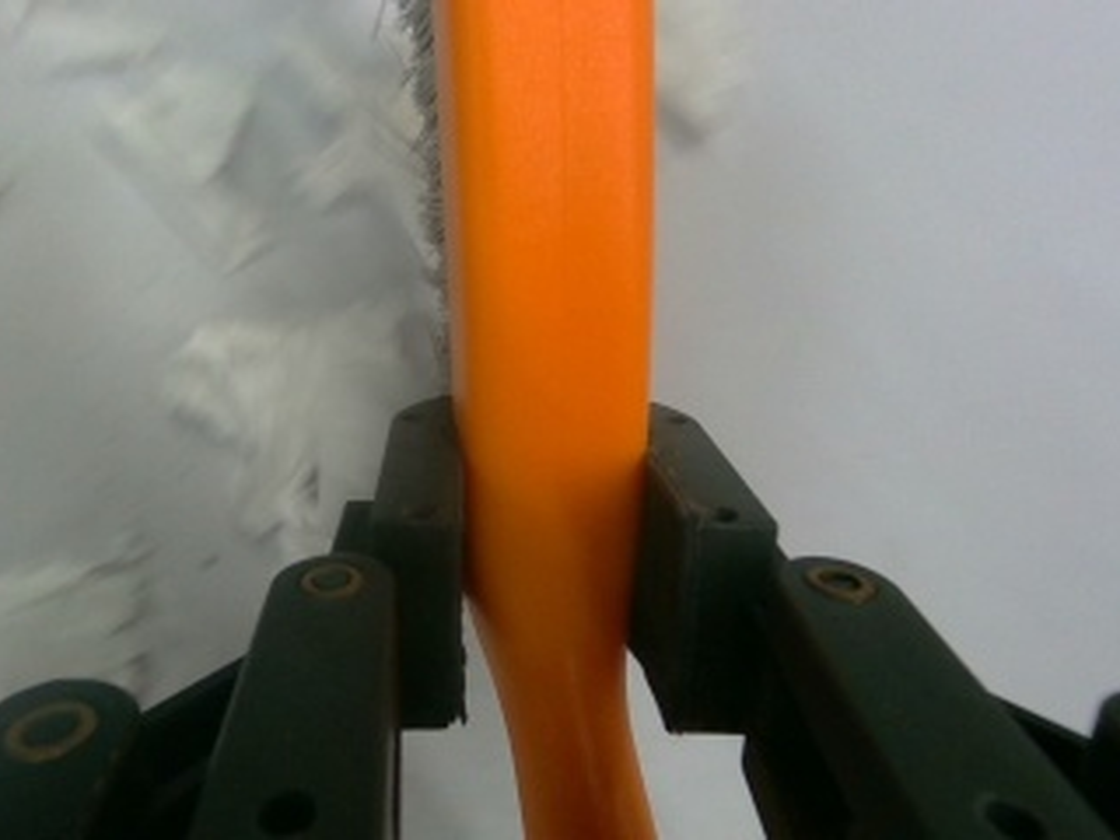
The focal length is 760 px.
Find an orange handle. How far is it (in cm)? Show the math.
Pixel: (544, 390)
Edge pixels: (458, 420), (650, 419)
Size in the image = √((650 - 458)² + (420 - 419)²) = 192 px
Physical size ≈ 2.3 cm
Distance from the camera = focal length · physical size / size in the image = 760 · 2.3 / 192 = 9.1 cm
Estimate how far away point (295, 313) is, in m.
0.176
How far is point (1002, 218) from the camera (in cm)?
19.7
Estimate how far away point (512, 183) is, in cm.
8.1
